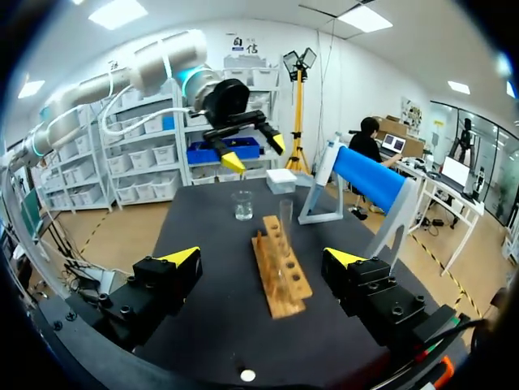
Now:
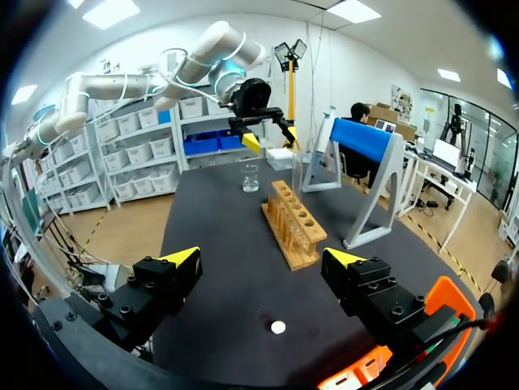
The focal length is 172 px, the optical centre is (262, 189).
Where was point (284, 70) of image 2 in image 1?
[292, 79]
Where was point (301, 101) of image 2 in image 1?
[309, 112]
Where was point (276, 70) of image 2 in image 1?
[285, 79]
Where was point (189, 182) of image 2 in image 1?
[182, 199]
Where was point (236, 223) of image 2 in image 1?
[223, 258]
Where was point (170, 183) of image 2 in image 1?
[172, 190]
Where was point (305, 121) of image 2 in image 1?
[312, 133]
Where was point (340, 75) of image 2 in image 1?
[350, 87]
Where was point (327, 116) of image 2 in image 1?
[331, 144]
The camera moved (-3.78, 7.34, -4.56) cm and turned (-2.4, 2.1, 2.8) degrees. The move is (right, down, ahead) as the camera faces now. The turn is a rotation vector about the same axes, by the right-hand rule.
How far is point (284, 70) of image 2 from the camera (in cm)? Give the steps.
In image 1: (292, 79)
Lens distortion: too large to triangulate
Depth ≈ 189.5 cm
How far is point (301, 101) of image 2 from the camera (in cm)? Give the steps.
In image 1: (309, 112)
Lens distortion: too large to triangulate
Depth ≈ 243.5 cm
